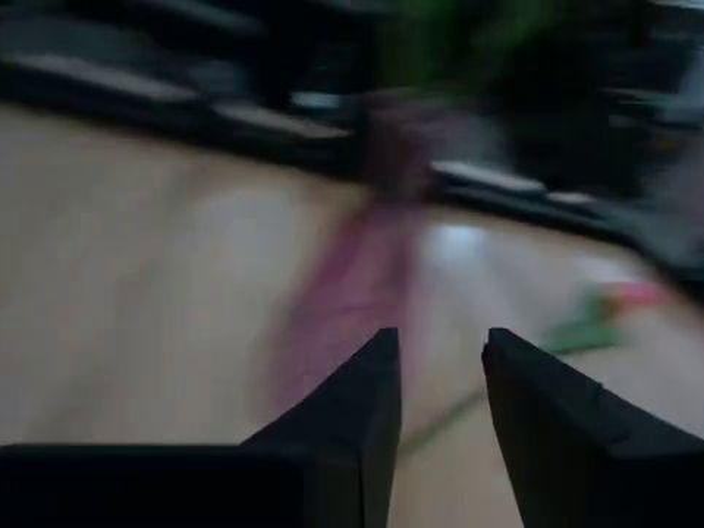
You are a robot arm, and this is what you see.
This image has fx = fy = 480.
(1) Work out how far the spot at pixel x=239, y=266 is from the camera's viewpoint. Use centimeters.
Solution: 31.3
(2) Next: depth of the spot at pixel x=292, y=276 minus depth of the spot at pixel x=442, y=420. Use centimeters.
Solution: 7.7
(3) ok so the spot at pixel x=187, y=257 and the spot at pixel x=74, y=96, which one is further away from the camera in this shot
Solution: spot at pixel x=74, y=96
(4) What's the distance to the spot at pixel x=668, y=418 from the camera position? Use centimeters.
Solution: 28.9
(5) Need depth of the spot at pixel x=434, y=310 from the camera. Use centimeters.
Solution: 32.9
(6) Distance between the spot at pixel x=74, y=96 and the spot at pixel x=668, y=418 please
Use centimeters.
Solution: 54.5
(7) Length of the straight line joining the spot at pixel x=434, y=310 and the spot at pixel x=239, y=266? Use centimeters.
Solution: 13.3
